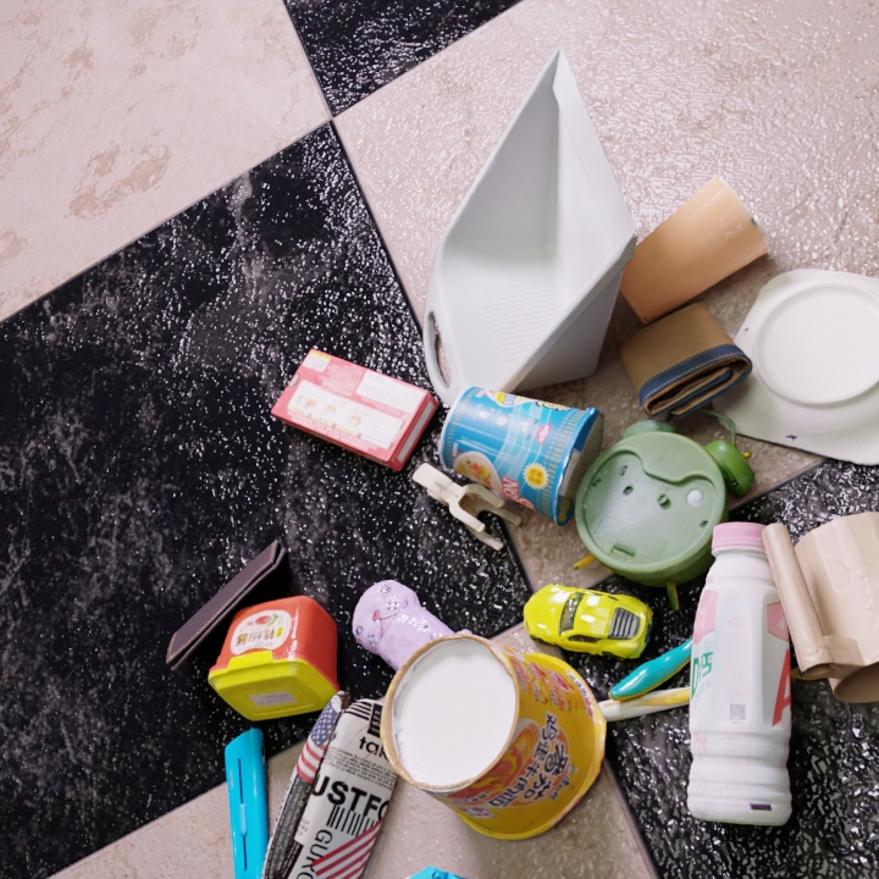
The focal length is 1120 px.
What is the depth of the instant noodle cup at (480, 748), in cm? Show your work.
Edges: (380, 735), (605, 735)
Actual size ≈ 16.0 cm
Size in pixels = 605 - 380 = 225 px
Distance from the camera = focal length · actual size / size in pixels = 1120 · 16.0 / 225 = 79.6 cm
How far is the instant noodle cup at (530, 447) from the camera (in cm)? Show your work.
Edges: (449, 410), (585, 470)
Actual size ≈ 11.9 cm
Size in pixels = √((585 - 449)² + (470 - 410)²) = 149 px
Distance from the camera = focal length · actual size / size in pixels = 1120 · 11.9 / 149 = 89.4 cm
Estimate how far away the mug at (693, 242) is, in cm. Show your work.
Edges: (621, 294), (748, 210)
Actual size ≈ 12.9 cm
Size in pixels = √((748 - 621)² + (294 - 210)²) = 152 px
Distance from the camera = focal length · actual size / size in pixels = 1120 · 12.9 / 152 = 95.1 cm
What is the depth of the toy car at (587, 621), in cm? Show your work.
Edges: (522, 611), (649, 632)
Actual size ≈ 9.8 cm
Size in pixels = √((649 - 522)² + (632 - 611)²) = 129 px
Distance from the camera = focal length · actual size / size in pixels = 1120 · 9.8 / 129 = 85.1 cm
